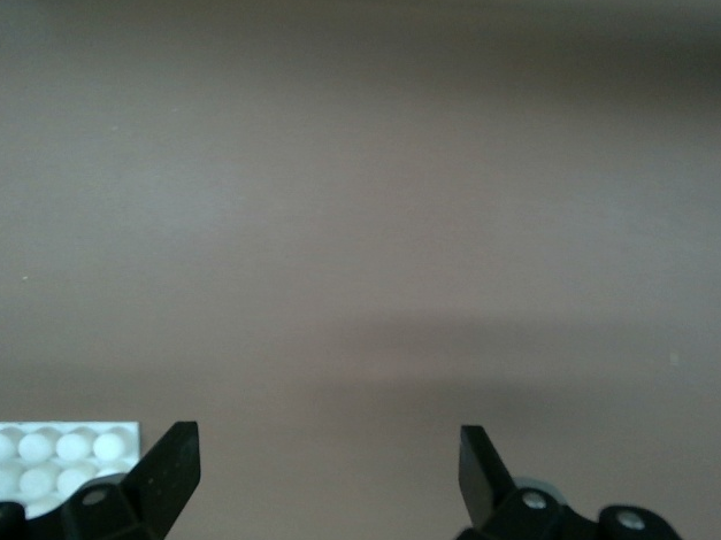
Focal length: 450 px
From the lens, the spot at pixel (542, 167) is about 418 mm away.
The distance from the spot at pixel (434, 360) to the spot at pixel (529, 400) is 100 mm.
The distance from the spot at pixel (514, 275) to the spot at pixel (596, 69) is 211 mm.
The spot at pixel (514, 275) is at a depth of 419 mm.
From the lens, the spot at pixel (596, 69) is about 418 mm away.
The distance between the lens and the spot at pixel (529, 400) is 422 mm.
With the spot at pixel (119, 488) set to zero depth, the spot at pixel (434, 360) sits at 309 mm.
